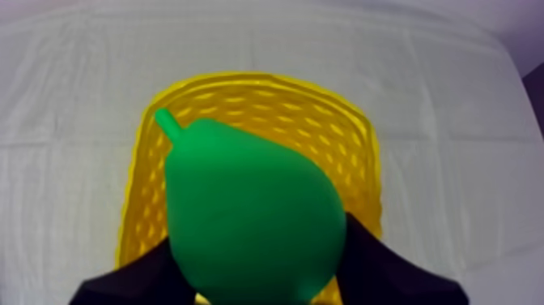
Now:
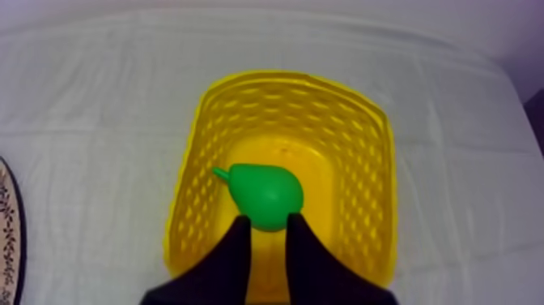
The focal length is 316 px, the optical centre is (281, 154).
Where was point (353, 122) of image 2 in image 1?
[331, 125]
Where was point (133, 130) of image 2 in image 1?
[89, 139]
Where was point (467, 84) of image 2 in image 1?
[465, 65]
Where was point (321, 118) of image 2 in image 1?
[294, 120]
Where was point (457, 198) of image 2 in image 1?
[452, 199]
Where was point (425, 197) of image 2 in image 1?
[416, 200]
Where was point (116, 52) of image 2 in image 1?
[70, 47]
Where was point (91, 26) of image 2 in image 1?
[44, 19]
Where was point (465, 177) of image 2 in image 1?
[461, 174]
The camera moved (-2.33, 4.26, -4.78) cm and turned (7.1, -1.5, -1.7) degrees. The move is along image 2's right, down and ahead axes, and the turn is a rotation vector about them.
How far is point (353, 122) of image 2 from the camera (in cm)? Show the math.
Match in image 1: (331, 125)
Lens distortion: small
Corrected for the turn = (331, 125) rotated by (-7.1, 1.5, 1.7) degrees = (340, 166)
Shift in y = 166 - 122 = 44 px
Pixels from centre = 166 - 154 = 12 px
Depth = (focal length · move down - pixels from centre · move ahead) / shift = (316 · 4.26 - 12 · (-4.78)) / 44 = (1346.16 - (-57.36)) / 44 = 1403.52 / 44 = 31.9 cm
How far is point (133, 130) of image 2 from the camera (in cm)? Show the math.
Match in image 1: (89, 139)
Lens distortion: too large to triangulate
Estimated depth ≈ 34.5 cm
